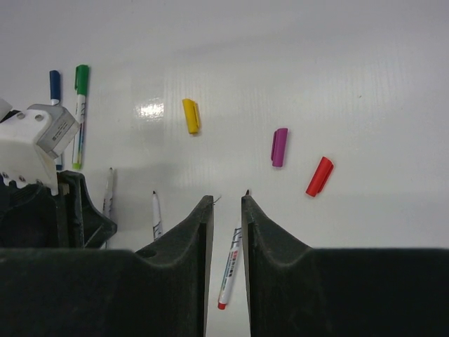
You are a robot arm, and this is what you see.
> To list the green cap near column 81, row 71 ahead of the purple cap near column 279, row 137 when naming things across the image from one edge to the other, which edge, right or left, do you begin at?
left
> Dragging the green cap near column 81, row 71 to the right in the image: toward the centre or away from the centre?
toward the centre
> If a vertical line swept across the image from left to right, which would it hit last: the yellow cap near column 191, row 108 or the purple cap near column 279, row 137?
the purple cap
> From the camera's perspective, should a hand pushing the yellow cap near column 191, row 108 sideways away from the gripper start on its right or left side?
right
